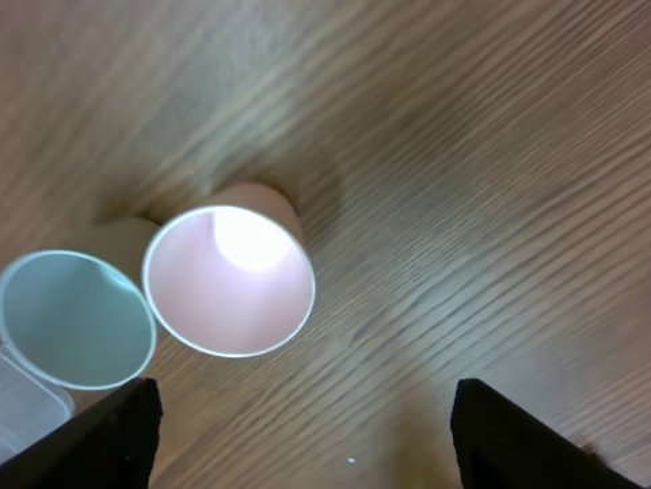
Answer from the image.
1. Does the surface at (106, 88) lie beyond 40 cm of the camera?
No
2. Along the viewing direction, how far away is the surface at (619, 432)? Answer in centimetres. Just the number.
34.1
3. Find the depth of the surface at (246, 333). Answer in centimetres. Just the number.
22.2
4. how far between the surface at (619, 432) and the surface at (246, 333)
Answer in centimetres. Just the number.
30.1
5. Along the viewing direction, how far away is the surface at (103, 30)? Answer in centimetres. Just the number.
22.9
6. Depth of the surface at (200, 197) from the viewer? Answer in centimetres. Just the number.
26.5
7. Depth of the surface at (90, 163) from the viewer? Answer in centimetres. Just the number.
25.5
